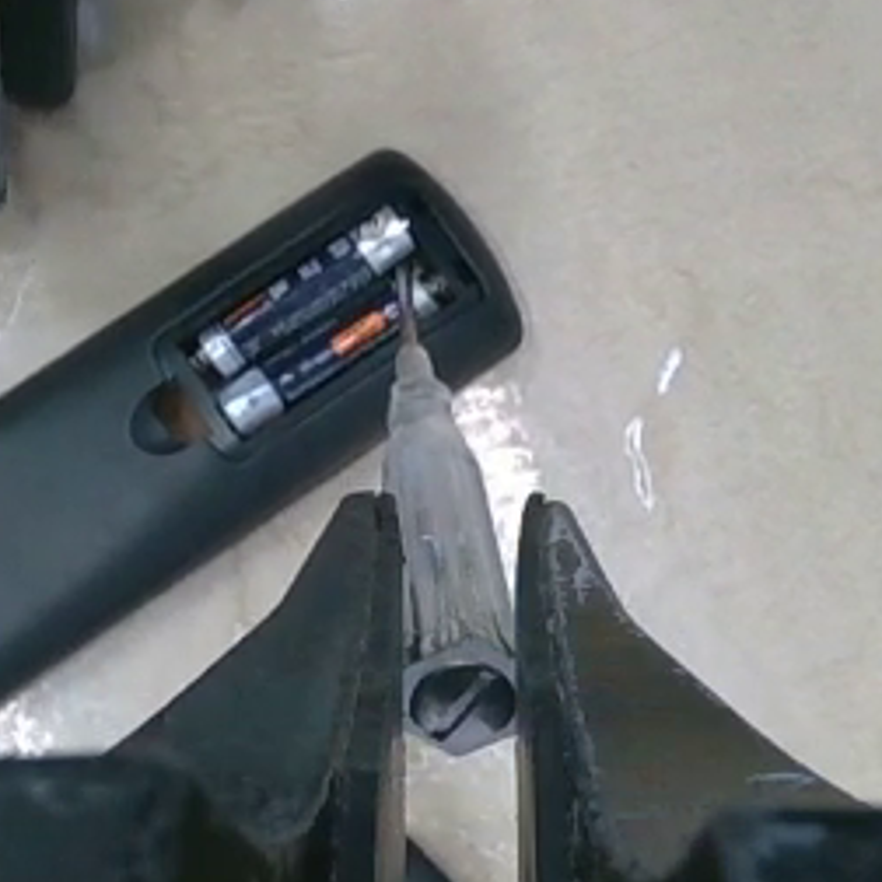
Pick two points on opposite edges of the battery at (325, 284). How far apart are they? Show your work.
True size ~ 4.5 cm
Endpoints: (206, 366), (412, 226)
Size in pixels = sqrt((412 - 206)**2 + (366 - 226)**2) = 249 px
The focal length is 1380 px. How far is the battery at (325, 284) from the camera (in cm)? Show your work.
Distance = focal length * true size / size in pixels = 1380 * 4.5 / 249 = 24.9 cm
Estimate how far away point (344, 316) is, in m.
0.249
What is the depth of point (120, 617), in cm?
24.7
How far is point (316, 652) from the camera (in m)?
0.099
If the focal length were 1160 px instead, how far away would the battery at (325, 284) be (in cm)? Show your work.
Distance = focal length * true size / size in pixels = 1160 * 4.5 / 249 = 21.0 cm
